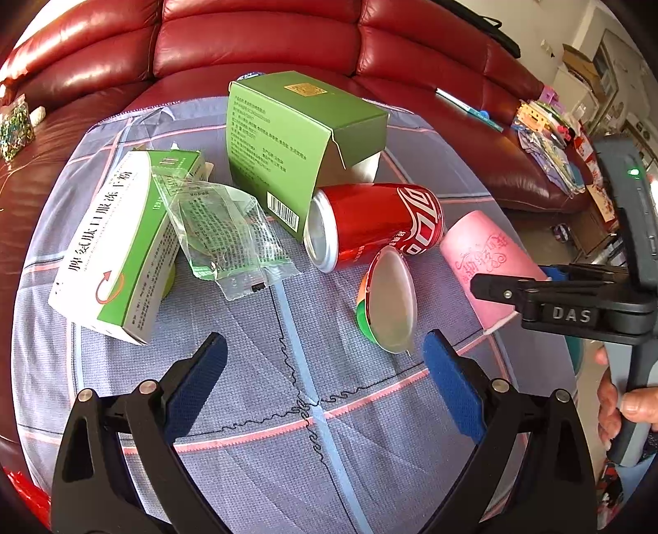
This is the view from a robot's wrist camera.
How far from the camera would you say the red cola can is? 147mm
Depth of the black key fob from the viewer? The camera can't see the black key fob from here.
Give the pixel coordinates of a white-and-green medicine box. x=114, y=246
Measure how much further back the spot at pixel x=274, y=298 is relative to the spot at pixel x=311, y=466. 49mm
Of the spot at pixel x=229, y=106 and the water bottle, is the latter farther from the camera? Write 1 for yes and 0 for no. This image doesn't seem to have a water bottle in it.
At which pixel can you see a large green carton, and how far away, in mm? x=287, y=139, 130mm
